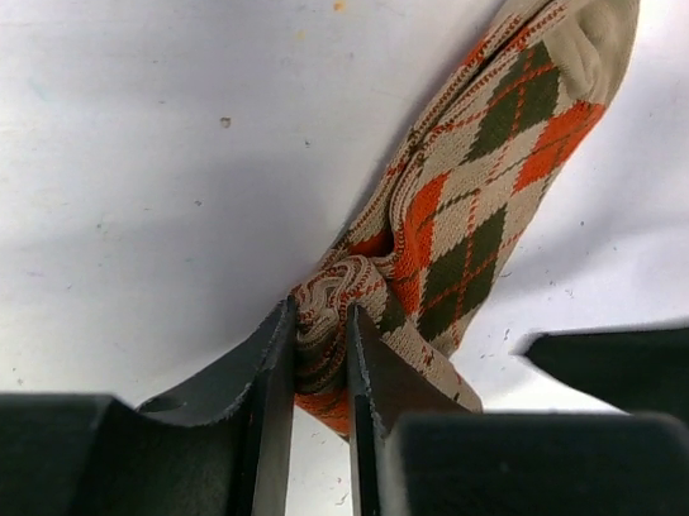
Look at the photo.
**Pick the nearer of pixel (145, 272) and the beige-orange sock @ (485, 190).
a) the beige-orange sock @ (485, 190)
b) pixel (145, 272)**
b) pixel (145, 272)

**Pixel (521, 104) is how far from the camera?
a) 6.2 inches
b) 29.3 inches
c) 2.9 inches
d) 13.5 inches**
a) 6.2 inches

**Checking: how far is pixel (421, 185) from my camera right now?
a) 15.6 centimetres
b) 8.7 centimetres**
a) 15.6 centimetres

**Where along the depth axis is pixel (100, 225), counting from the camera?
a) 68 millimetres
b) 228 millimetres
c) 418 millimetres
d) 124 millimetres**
d) 124 millimetres

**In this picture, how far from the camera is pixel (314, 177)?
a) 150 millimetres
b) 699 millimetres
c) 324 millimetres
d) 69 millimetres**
a) 150 millimetres

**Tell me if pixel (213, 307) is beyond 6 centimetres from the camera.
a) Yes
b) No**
a) Yes

